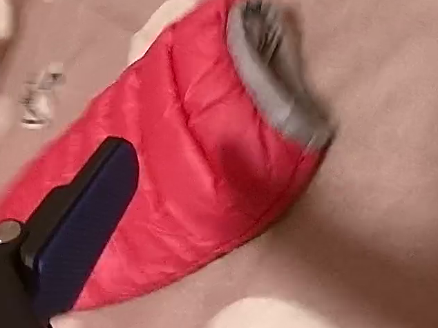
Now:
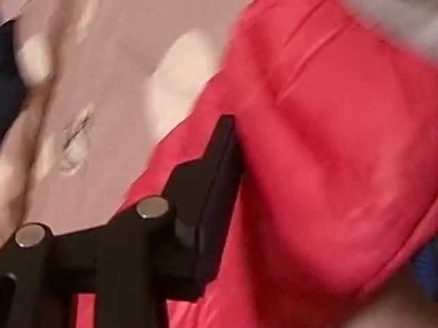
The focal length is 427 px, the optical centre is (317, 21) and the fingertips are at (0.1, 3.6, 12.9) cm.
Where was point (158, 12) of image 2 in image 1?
out of view
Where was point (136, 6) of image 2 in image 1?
out of view
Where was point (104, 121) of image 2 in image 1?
[76, 77]
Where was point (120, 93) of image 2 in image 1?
[96, 50]
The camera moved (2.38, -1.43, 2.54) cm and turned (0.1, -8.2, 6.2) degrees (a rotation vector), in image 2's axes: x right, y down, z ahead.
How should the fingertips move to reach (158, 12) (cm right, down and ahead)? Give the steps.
Match in image 1: out of view, so can't triangulate
Depth by eye: about 28.9 cm
Right of the camera: about -11.3 cm
Down from the camera: about -0.6 cm
From the fingertips = (right, down, depth) - fingertips = (-11.3, -0.6, 28.9) - (0.1, 3.6, 12.9) = (-11.4, -4.2, 16.0) cm
Is that point where the fingertips would close? no
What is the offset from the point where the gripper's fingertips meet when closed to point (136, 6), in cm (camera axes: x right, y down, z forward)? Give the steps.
Match in image 1: out of view, so can't triangulate
Depth by eye: about 32.8 cm
Right of the camera: about -14.8 cm
Down from the camera: about -1.2 cm
From the fingertips = (right, down, depth) - fingertips = (-14.8, -1.2, 32.8) - (0.1, 3.6, 12.9) = (-14.9, -4.8, 19.9) cm
Is that point where the fingertips would close? no
